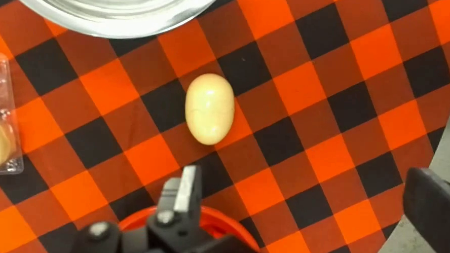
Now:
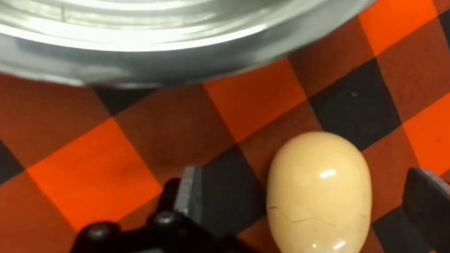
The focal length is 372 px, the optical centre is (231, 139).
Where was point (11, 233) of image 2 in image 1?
[69, 105]
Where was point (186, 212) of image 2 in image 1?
on the gripper
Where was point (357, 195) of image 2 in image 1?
[219, 102]
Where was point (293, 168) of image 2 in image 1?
[192, 86]
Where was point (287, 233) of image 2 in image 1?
[186, 117]
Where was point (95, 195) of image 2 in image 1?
[107, 94]
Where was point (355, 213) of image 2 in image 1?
[217, 110]
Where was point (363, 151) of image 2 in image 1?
[248, 90]
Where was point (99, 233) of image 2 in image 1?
on the gripper
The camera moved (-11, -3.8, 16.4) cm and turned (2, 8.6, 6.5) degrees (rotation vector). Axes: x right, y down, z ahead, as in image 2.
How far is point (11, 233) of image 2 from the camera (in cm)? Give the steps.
In image 1: (69, 105)
Lens distortion: small
Corrected for the turn = (69, 105) rotated by (-2, -8.6, -6.5) degrees = (-5, 139)
Shift in y = 139 - 233 = -94 px
Pixels from centre = 139 - 139 = 0 px
Depth = (focal length · move down - pixels from centre · move ahead) / shift = (372 · (-3.8) - 0 · 16.4) / (-94) = (-1413.6 - 0) / (-94) = -1413.6 / (-94) = 15.0 cm
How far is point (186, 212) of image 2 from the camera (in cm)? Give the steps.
In image 1: it moves with the camera, so can't triangulate
Estimated depth ≈ 12.3 cm
